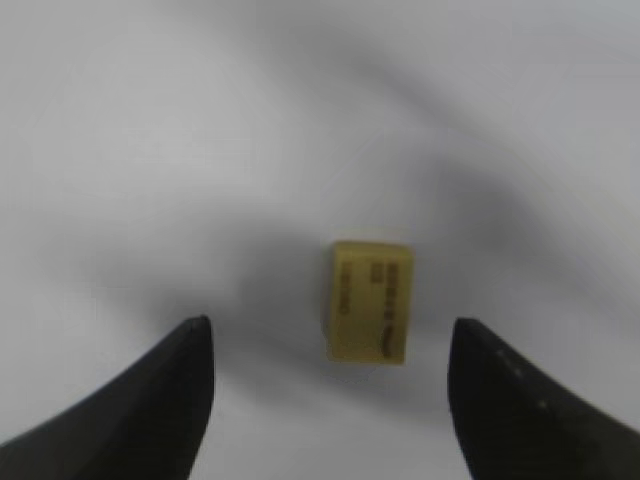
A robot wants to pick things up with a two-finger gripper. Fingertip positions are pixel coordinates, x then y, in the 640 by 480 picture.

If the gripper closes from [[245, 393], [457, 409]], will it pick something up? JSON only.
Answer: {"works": false, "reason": "misses"}

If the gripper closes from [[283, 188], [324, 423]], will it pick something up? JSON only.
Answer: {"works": false, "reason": "slips"}

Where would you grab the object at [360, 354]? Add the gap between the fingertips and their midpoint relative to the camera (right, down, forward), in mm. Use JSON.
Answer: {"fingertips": [[290, 295], [443, 301]], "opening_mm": 45, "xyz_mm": [14, 22, 143]}

